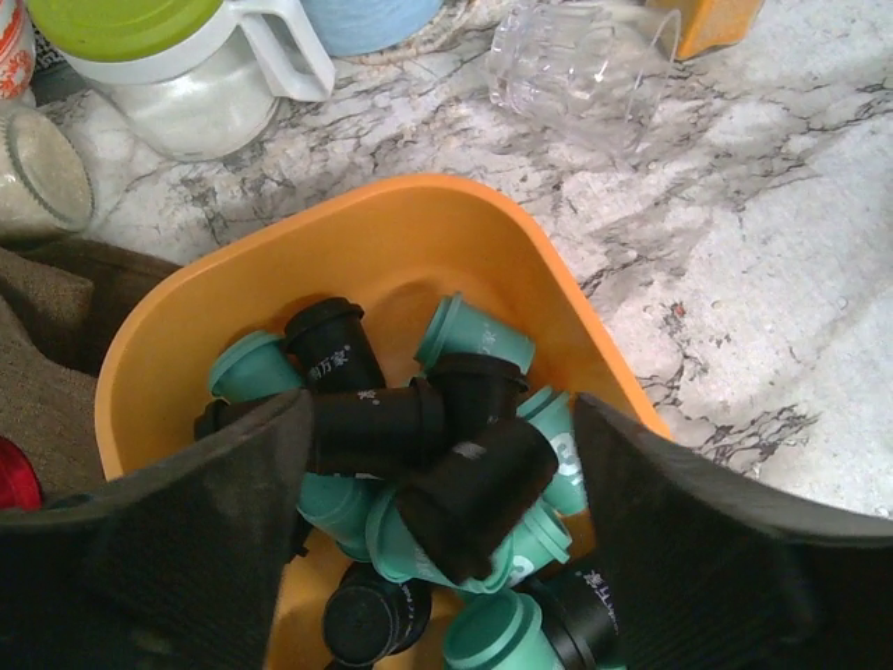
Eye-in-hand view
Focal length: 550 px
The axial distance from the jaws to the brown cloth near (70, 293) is 64 millimeters.
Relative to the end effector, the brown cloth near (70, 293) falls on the left.
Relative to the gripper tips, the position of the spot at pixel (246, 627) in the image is lower.
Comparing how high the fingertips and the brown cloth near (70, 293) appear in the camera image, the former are lower.
